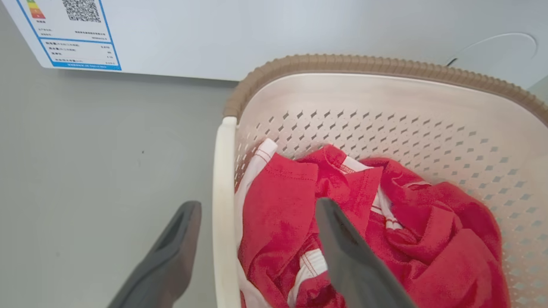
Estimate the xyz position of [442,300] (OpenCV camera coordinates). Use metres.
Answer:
(0.132, 0.114, 0.214)

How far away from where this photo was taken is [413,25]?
305mm

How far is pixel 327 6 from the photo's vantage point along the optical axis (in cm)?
28.2

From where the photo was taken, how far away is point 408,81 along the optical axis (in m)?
0.226

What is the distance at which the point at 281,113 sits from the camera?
23.2 centimetres

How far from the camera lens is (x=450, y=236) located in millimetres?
252

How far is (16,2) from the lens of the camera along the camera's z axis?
0.250m

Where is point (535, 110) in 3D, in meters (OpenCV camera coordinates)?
(0.204, -0.034, 0.228)

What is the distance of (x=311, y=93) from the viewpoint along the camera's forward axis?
0.737 ft

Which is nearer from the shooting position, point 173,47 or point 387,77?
point 387,77

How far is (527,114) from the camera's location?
9.14 inches

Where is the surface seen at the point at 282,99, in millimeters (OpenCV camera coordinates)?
(7, -40, 219)

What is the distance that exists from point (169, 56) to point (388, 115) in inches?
8.90

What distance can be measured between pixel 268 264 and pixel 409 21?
269 mm

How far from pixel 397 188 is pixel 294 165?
0.366 feet

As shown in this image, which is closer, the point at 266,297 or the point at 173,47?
the point at 266,297

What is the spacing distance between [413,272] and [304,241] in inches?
3.49

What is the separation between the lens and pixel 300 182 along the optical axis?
235 millimetres

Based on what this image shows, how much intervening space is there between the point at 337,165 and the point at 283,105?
80 mm

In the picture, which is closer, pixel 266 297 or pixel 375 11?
pixel 266 297

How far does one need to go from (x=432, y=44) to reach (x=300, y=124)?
0.193 m
